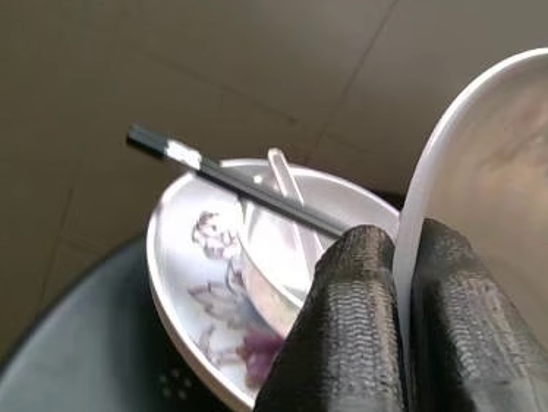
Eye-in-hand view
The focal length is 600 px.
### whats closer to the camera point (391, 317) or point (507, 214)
Point (391, 317) is the nearer one.

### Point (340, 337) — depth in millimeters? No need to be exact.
Somewhere near 62 mm.

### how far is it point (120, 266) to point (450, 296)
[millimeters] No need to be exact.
Roughly 267 mm in a straight line.

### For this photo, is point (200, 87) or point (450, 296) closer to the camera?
Closer: point (450, 296)

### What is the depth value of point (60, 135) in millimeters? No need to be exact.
It's 542 mm away.

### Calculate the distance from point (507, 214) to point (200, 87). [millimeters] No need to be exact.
Around 389 mm, point to point.

